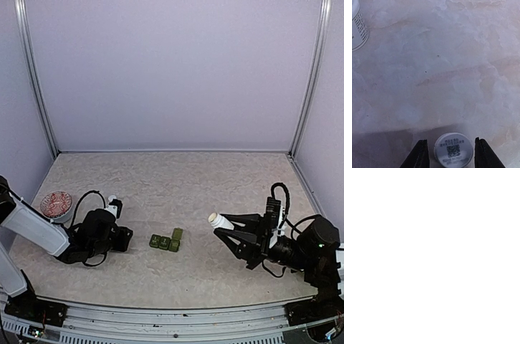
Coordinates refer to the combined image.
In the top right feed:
So how far away from us is the round white cap @ (453, 149) in this picture, in centimetres? Roughly is fine. Digits only.
9
